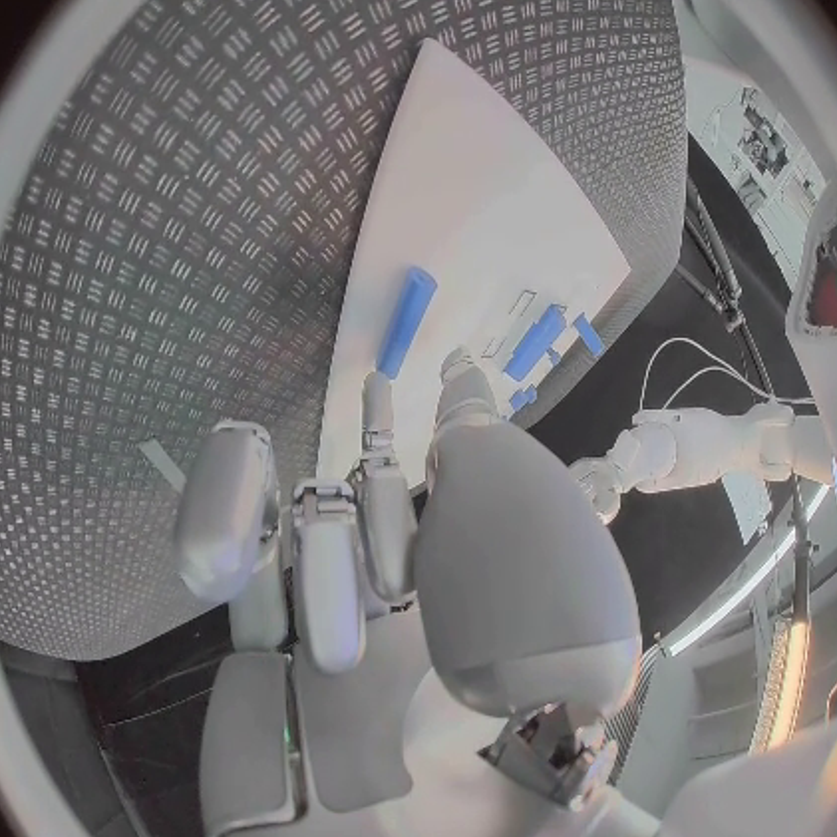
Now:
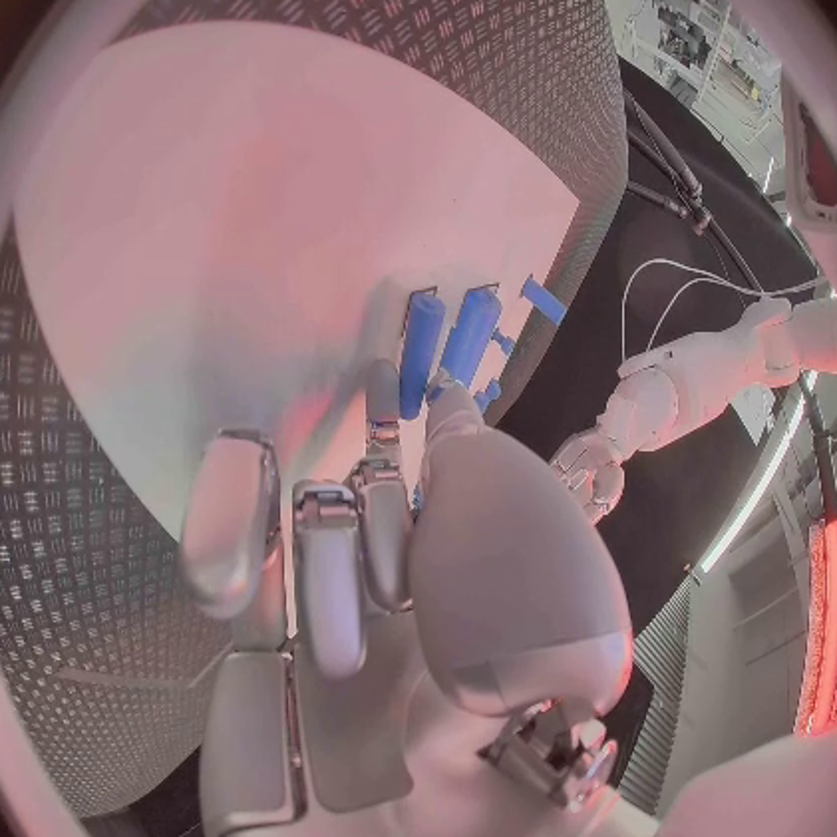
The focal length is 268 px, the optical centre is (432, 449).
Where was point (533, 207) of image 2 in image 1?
[599, 264]
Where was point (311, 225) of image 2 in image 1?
[502, 225]
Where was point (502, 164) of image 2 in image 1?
[590, 230]
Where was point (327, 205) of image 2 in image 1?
[511, 220]
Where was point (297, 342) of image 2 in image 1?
[465, 283]
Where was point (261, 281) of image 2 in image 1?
[473, 239]
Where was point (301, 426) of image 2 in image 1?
[437, 338]
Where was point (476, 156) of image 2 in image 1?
[579, 222]
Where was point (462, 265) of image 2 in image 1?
[549, 285]
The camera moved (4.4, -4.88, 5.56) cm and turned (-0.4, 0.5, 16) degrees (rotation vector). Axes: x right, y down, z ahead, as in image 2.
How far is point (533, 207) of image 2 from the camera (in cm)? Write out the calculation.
Same point in image 1: (599, 264)
Lens distortion: too large to triangulate
Depth ≈ 15.9 cm
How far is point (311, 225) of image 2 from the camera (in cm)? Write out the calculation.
Same point in image 1: (502, 225)
Lens distortion: too large to triangulate
Depth ≈ 6.4 cm
